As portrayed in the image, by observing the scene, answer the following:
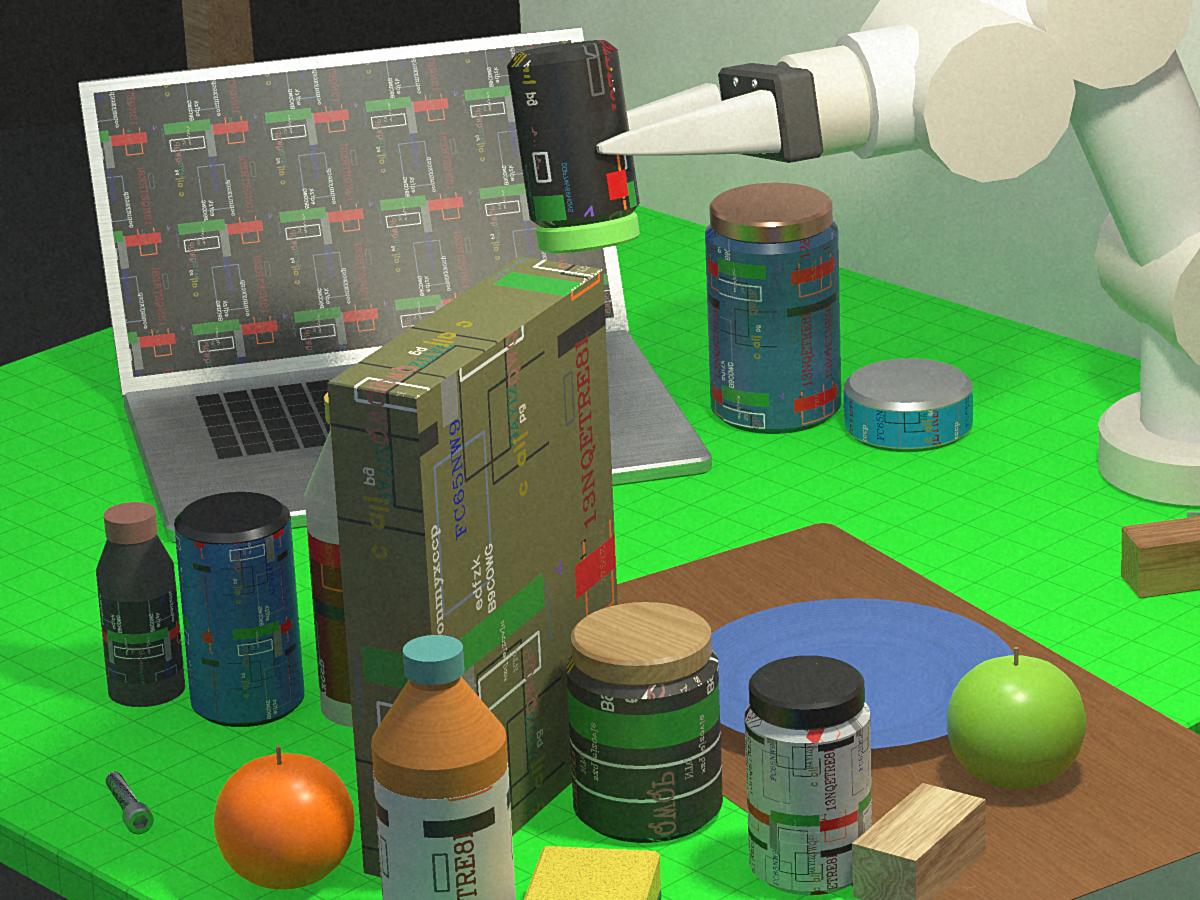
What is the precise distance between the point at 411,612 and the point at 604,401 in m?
0.20

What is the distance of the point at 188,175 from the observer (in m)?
2.73

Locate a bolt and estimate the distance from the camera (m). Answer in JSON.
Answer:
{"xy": [130, 805], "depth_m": 2.149}

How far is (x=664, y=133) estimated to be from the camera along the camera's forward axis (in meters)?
2.27

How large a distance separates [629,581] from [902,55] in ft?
1.19

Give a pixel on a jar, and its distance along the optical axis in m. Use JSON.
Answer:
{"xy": [644, 722], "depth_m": 2.082}

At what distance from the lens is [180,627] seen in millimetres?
2386

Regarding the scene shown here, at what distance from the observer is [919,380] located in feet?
8.54

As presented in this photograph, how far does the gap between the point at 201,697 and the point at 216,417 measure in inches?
16.78

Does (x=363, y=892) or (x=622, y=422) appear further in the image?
(x=622, y=422)

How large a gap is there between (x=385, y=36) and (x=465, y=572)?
3.60 meters

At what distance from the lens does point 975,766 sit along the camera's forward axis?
83.97 inches

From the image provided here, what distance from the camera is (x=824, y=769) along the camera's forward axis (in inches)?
79.60

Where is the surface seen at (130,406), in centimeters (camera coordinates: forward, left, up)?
(268.0, 31.9, 3.0)

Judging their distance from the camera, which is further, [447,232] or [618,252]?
[618,252]

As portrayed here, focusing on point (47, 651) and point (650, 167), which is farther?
point (650, 167)

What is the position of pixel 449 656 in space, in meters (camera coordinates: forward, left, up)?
(1.959, 0.075, -0.103)

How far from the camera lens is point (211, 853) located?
83.72 inches

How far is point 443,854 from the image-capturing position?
6.484 feet
